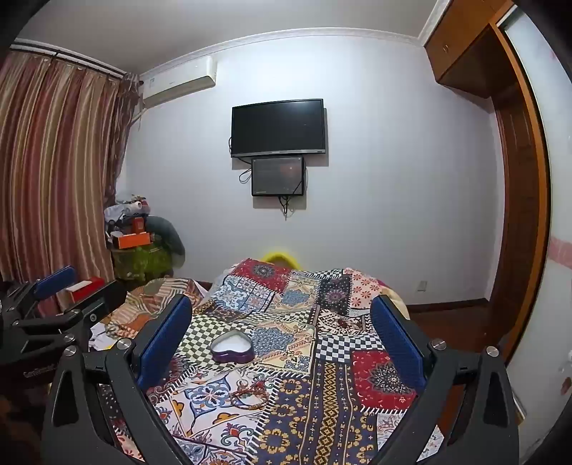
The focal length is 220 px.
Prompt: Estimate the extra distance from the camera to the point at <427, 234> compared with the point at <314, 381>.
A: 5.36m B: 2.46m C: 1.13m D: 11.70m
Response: C

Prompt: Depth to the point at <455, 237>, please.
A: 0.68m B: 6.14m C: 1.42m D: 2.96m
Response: C

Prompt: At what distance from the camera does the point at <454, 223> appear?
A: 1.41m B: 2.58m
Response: A

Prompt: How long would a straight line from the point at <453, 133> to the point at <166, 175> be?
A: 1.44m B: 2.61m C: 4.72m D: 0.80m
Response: B

